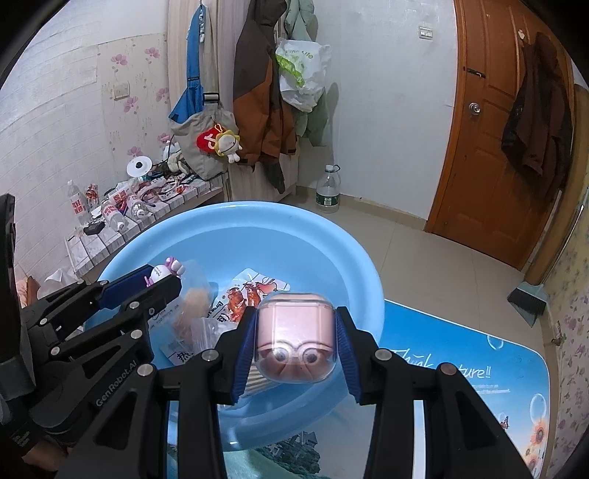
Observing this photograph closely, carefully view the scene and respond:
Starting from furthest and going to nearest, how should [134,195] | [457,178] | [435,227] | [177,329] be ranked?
[435,227], [457,178], [134,195], [177,329]

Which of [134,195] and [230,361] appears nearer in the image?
[230,361]

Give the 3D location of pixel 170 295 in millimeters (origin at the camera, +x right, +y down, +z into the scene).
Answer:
(-91, 31, 145)

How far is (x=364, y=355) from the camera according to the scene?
0.077 m

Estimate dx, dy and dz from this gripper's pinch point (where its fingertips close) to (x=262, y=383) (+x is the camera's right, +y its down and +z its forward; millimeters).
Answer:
(-24, 55, 9)

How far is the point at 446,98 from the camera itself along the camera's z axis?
82.4 centimetres

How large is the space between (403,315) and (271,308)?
0.211 meters

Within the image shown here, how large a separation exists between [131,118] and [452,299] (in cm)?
188.1

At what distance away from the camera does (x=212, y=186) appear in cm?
94.8

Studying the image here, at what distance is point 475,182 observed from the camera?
1.000 meters

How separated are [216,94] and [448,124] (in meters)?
1.223

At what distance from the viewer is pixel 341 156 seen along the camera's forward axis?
140.4 centimetres

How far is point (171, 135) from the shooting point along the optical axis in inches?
39.94

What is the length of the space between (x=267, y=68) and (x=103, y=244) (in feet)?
2.929

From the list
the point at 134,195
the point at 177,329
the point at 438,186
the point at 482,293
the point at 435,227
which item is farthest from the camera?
the point at 435,227

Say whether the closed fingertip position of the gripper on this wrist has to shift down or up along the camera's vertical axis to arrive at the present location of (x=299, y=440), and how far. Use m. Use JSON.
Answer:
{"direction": "down", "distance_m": 0.124}

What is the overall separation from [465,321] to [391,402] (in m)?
1.144

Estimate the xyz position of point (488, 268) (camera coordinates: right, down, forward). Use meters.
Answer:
(1.275, 0.103, 1.075)

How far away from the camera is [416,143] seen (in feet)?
3.592

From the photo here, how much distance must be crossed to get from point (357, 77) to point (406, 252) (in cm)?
110.8

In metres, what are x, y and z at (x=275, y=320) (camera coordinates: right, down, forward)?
(-0.009, 0.032, 0.102)

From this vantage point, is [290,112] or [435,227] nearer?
[290,112]

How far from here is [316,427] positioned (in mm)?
153

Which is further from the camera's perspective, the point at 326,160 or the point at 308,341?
the point at 326,160

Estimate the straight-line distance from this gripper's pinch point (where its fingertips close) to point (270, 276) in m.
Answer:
0.149

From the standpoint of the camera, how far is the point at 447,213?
3.983 ft

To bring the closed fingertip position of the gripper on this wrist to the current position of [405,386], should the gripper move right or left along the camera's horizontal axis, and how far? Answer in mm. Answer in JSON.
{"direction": "right", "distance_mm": 34}
